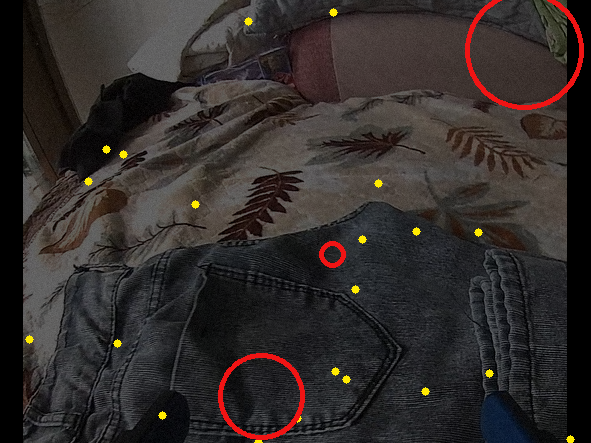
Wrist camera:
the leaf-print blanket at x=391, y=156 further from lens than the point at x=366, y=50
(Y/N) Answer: N
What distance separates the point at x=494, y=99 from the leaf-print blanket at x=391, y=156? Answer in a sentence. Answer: It's about 364mm.
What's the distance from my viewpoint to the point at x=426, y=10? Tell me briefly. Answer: 559mm or so.
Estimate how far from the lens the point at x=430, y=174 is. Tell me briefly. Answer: Approximately 357mm.
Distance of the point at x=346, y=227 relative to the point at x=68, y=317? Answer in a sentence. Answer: The distance is about 248mm.
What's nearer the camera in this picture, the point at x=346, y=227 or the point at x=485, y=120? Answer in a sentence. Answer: That would be the point at x=346, y=227.
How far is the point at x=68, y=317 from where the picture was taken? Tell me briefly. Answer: Close to 240mm.
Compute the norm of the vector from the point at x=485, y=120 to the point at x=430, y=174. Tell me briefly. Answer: About 212mm.
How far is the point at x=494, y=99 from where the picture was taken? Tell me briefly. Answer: About 579mm.
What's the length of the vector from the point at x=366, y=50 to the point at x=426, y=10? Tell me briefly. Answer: Straight line: 154mm.
